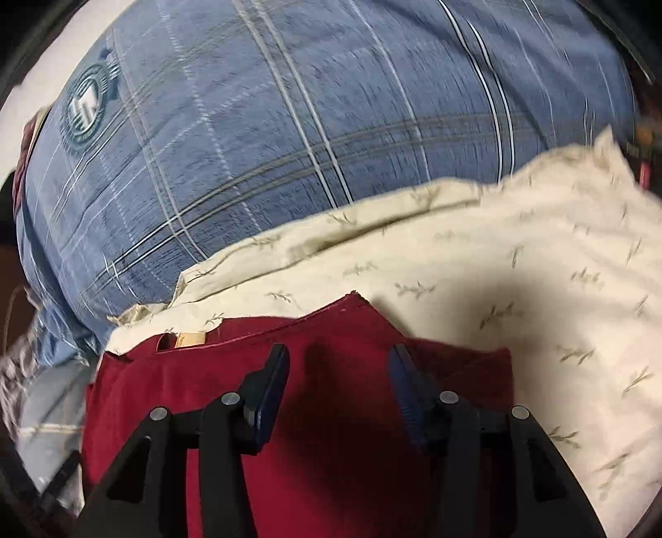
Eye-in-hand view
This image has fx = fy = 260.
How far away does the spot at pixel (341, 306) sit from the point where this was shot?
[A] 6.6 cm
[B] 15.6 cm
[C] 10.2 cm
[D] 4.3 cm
[B]
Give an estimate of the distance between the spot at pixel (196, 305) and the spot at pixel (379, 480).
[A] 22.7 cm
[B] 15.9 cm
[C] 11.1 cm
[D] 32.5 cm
[A]
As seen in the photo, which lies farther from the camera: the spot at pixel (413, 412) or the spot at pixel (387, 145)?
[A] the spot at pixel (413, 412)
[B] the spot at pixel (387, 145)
[B]
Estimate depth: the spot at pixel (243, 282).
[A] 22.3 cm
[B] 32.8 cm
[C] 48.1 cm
[A]
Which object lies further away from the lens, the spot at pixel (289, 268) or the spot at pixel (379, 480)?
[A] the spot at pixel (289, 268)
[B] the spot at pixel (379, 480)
[A]
